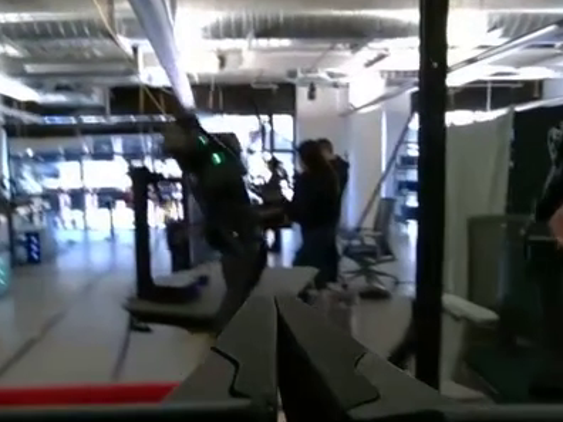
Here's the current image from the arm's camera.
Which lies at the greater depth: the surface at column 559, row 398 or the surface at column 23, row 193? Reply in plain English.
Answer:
The surface at column 23, row 193 sits farther back.
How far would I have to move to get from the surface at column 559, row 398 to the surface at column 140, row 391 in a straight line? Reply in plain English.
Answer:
Close to 0.72 metres.
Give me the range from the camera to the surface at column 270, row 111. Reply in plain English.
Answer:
It's roughly 5.54 metres from the lens.
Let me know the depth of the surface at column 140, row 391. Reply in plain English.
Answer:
Approximately 0.66 metres.
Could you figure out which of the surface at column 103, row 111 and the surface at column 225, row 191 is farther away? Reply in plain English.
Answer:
Probably the surface at column 103, row 111.
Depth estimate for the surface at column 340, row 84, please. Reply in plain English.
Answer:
Estimated at 5.59 metres.
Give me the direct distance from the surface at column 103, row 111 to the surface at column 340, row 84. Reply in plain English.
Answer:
approx 2.84 metres
